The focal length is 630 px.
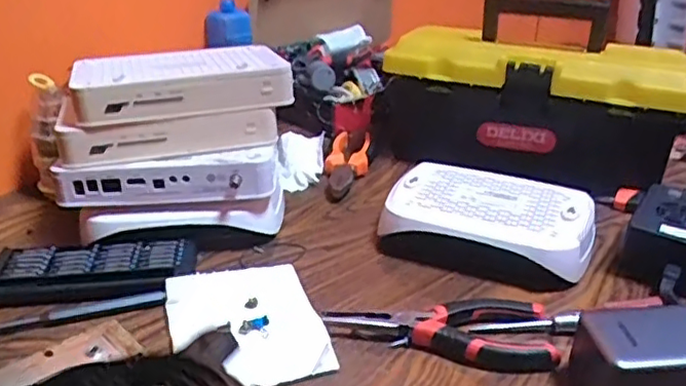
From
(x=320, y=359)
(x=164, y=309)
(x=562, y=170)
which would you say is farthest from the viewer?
(x=562, y=170)

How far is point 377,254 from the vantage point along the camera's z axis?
1.760 ft

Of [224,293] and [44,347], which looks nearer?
[44,347]

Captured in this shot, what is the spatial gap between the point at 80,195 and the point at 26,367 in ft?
0.477

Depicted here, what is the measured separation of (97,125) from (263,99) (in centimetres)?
13.3

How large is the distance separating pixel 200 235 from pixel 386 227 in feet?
0.512

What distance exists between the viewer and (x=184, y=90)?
1.651 ft

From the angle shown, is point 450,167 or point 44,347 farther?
point 450,167

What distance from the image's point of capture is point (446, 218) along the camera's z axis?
0.508 metres

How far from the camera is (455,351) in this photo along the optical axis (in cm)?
42.3

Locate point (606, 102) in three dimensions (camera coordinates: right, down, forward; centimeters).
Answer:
(23.7, -8.2, 56.6)

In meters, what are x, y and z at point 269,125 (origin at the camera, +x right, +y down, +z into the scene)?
(-0.062, -0.057, 0.534)

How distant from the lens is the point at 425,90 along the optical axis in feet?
2.130

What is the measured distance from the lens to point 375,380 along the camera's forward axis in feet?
1.355

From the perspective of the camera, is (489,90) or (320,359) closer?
(320,359)

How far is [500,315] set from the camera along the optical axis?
454 mm

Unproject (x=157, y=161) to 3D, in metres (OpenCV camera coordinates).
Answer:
(-0.148, -0.025, 0.504)

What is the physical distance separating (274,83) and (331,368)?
0.242m

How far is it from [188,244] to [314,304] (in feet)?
0.400

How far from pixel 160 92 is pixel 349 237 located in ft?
0.658

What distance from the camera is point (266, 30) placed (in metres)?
0.799

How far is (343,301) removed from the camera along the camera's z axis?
18.98 inches

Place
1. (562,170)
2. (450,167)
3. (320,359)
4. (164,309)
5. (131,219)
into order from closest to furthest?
(320,359)
(164,309)
(131,219)
(450,167)
(562,170)
